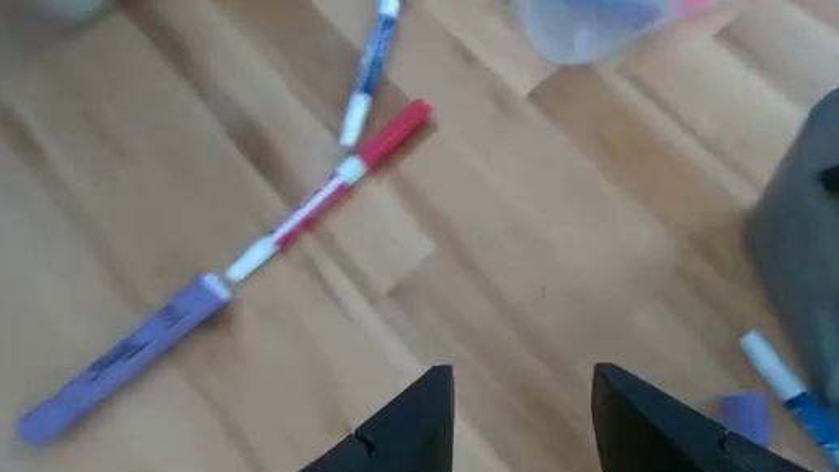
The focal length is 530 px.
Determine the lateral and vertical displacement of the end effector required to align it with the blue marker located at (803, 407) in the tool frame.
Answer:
right 12.8 centimetres, down 6.7 centimetres
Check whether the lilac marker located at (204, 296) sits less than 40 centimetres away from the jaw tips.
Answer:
yes
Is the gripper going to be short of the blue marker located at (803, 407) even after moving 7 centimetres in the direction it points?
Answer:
yes
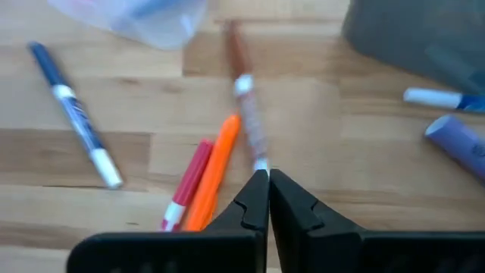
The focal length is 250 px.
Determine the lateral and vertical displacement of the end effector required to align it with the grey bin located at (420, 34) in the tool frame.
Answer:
right 11.1 centimetres, up 6.3 centimetres
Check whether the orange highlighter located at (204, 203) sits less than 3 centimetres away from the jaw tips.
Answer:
no
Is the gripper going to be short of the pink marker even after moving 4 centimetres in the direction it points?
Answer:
yes
